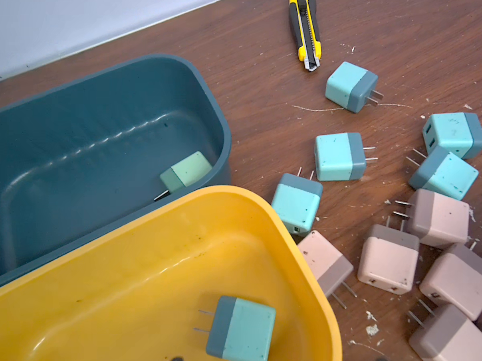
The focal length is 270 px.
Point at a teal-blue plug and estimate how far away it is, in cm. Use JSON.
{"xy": [242, 330], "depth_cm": 19.5}
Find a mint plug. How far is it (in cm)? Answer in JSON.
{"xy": [185, 171], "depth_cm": 25.7}
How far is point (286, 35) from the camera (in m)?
0.385
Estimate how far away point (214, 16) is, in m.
0.409
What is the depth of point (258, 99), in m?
0.332
